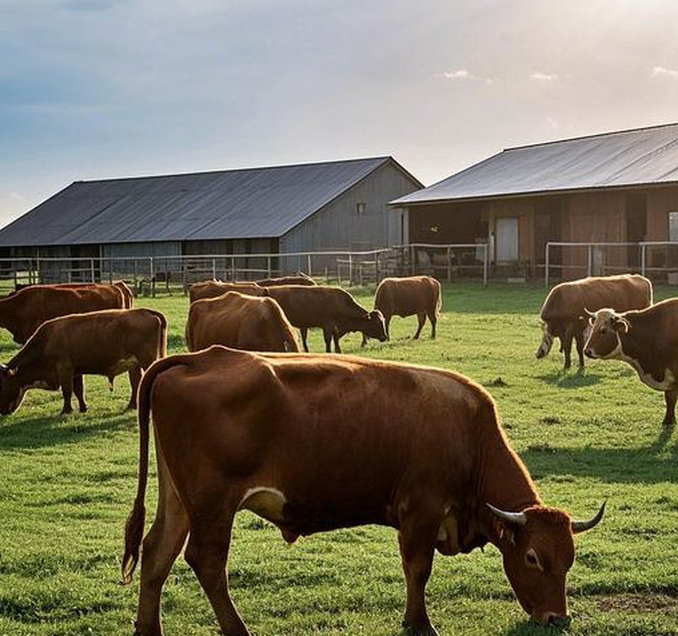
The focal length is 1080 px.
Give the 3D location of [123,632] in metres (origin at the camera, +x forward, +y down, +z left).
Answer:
(6.30, 1.83, 1.25)

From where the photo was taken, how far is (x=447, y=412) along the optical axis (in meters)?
6.23

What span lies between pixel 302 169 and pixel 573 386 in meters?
43.8

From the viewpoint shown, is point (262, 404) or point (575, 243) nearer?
point (262, 404)

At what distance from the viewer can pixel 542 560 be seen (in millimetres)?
5926

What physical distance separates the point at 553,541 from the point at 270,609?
1836 mm

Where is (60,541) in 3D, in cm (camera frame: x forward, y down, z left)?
(840, 173, 215)

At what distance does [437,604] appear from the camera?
6.62m

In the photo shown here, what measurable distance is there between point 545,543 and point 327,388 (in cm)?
148

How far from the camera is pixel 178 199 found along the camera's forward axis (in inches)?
2383

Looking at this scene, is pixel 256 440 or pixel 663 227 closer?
pixel 256 440

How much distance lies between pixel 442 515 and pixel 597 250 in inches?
1234

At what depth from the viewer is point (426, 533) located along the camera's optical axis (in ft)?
19.8

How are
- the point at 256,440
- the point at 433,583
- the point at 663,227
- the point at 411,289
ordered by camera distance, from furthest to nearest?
the point at 663,227
the point at 411,289
the point at 433,583
the point at 256,440

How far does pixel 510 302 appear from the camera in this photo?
30923mm

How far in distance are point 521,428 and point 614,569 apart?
589 centimetres

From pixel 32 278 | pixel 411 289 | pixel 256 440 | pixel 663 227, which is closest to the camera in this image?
pixel 256 440

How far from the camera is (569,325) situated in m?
18.8

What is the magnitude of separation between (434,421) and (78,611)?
254cm

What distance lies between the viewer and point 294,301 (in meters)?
21.9

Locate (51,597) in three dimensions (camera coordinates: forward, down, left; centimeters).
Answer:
(689, 177, 182)

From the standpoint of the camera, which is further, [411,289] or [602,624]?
[411,289]

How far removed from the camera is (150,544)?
604 centimetres
